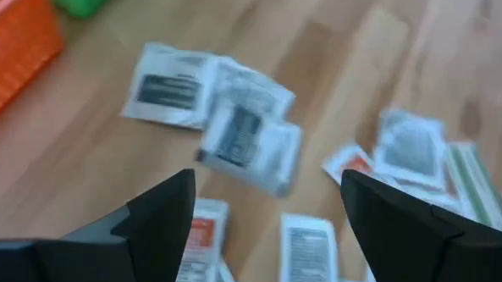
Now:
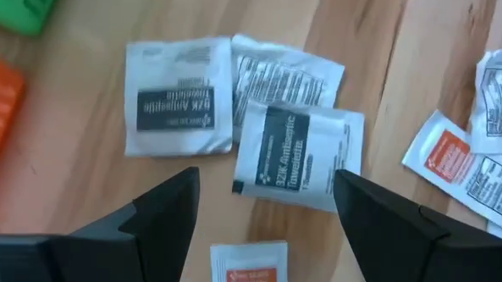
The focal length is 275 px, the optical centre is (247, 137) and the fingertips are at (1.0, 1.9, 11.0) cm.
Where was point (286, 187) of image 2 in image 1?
[236, 163]
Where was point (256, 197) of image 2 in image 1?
[212, 166]
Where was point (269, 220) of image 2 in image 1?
[218, 185]
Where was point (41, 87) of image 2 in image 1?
[70, 54]
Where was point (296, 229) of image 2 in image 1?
[236, 195]
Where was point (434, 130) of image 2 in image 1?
[348, 151]
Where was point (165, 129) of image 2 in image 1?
[157, 104]
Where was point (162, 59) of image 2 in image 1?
[169, 58]
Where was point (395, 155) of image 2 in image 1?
[318, 160]
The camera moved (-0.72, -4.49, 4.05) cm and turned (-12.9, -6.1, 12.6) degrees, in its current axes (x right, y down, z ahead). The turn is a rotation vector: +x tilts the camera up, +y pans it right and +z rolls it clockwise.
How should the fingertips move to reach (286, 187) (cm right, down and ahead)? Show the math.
In image 1: (236, 163)
Lens distortion: small
Corrected for the turn = (236, 163) rotated by (12.9, 6.1, -12.6) degrees = (264, 100)
Shift in y = 100 - 187 = -87 px
Pixels from centre = 100 - 137 = -37 px
Depth = (focal length * move down - pixels from centre * move ahead) / shift = (275 * (-4.49) - (-37) * 4.05) / (-87) = (-1234.75 - (-149.85)) / (-87) = -1084.9 / (-87) = 12.5 cm
Right of the camera = (x - centre x) * depth / focal length = (286 - 247) * 12.5 / 275 = 1.8 cm
Down from the camera = (y - centre y) * depth / focal length = (187 - 137) * 12.5 / 275 = 2.3 cm
Offset = (right, down, depth) - fingertips = (1.8, 2.3, 12.5) - (1.0, 1.9, 11.0) = (0.8, 0.4, 1.5) cm
Between the fingers? maybe
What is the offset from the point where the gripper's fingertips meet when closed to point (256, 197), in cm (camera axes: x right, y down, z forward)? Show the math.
In image 1: (212, 166)
Lens distortion: small
Corrected for the turn = (212, 166) rotated by (12.9, 6.1, -12.6) degrees = (242, 108)
Shift in y = 108 - 197 = -89 px
Pixels from centre = 108 - 137 = -29 px
Depth = (focal length * move down - pixels from centre * move ahead) / shift = (275 * (-4.49) - (-29) * 4.05) / (-89) = (-1234.75 - (-117.45)) / (-89) = -1117.3 / (-89) = 12.6 cm
Right of the camera = (x - centre x) * depth / focal length = (256 - 247) * 12.6 / 275 = 0.4 cm
Down from the camera = (y - centre y) * depth / focal length = (197 - 137) * 12.6 / 275 = 2.7 cm
Offset = (right, down, depth) - fingertips = (0.4, 2.7, 12.6) - (1.0, 1.9, 11.0) = (-0.6, 0.8, 1.6) cm
Between the fingers? maybe
